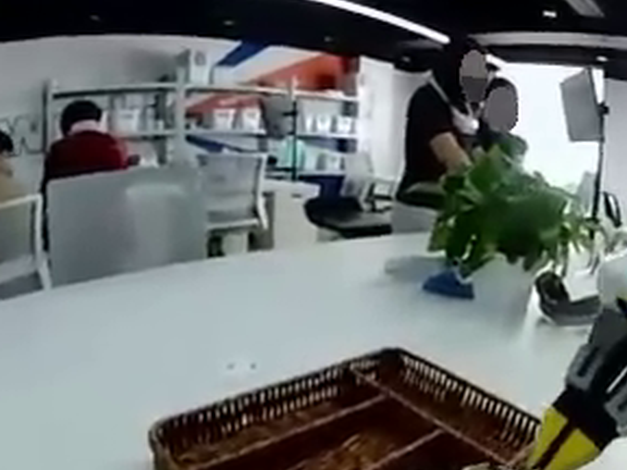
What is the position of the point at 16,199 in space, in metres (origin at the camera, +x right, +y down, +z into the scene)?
(-1.269, -0.219, 1.688)

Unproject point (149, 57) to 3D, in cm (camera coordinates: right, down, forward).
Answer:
(-170.8, -197.5, 446.0)

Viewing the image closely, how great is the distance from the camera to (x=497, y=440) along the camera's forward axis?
453mm

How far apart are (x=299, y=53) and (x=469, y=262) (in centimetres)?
500.6

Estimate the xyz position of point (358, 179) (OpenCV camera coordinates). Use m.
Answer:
(0.519, -0.659, 5.363)

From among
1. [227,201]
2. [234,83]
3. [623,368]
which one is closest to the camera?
[623,368]

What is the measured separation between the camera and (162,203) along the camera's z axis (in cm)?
127.0

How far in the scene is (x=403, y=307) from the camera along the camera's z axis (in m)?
0.889

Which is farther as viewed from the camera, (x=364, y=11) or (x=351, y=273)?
(x=364, y=11)

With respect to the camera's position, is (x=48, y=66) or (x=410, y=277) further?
(x=48, y=66)

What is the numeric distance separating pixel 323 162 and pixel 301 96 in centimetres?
85.5

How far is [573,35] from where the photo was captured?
3.921m

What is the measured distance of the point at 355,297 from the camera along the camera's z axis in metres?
0.934

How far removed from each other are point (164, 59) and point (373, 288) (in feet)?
14.554

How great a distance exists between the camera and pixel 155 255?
4.080 feet

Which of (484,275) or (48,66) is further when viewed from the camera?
(48,66)

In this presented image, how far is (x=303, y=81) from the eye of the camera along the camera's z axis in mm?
5385

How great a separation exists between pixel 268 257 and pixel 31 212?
1208mm

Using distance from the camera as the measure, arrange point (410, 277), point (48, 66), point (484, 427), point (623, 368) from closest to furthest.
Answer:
1. point (623, 368)
2. point (484, 427)
3. point (410, 277)
4. point (48, 66)

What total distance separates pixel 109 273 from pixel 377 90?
5363 mm

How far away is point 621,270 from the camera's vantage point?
254mm

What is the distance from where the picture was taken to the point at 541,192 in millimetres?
804

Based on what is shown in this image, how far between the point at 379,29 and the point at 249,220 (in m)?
3.615
